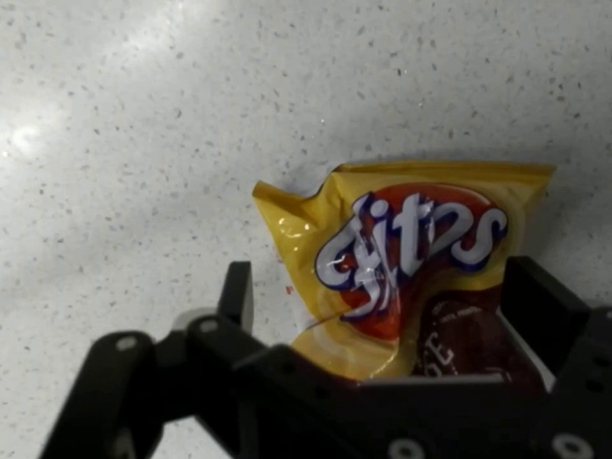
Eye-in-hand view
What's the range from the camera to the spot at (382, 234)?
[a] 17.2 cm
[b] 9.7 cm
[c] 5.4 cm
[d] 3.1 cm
a
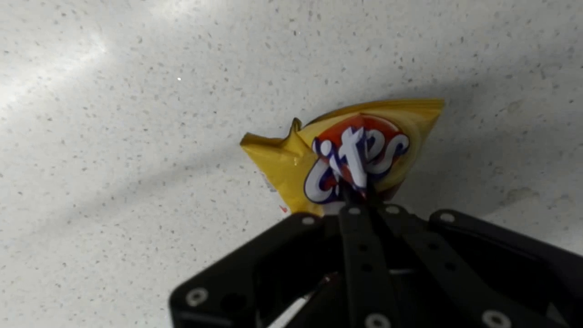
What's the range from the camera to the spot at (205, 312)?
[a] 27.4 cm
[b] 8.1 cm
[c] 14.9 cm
b
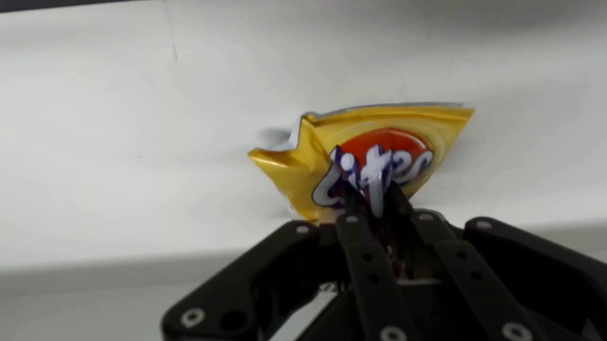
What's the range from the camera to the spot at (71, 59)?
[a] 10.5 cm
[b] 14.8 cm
b
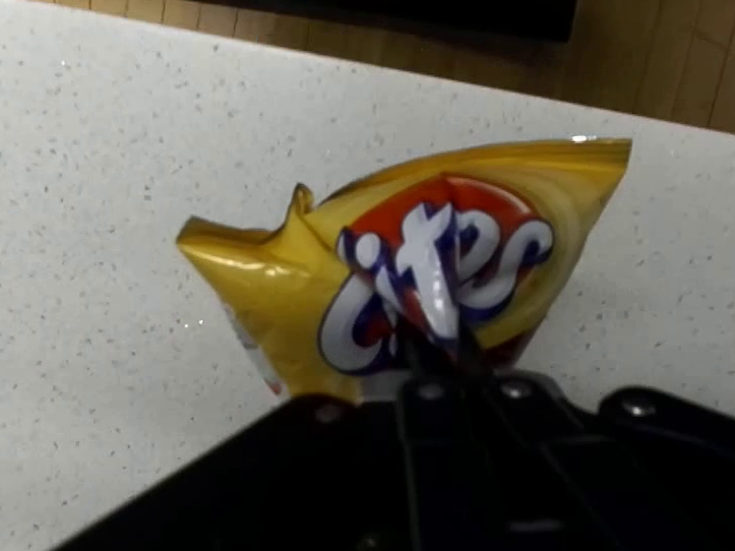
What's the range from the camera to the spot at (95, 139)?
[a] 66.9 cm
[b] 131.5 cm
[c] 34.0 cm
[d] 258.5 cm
c
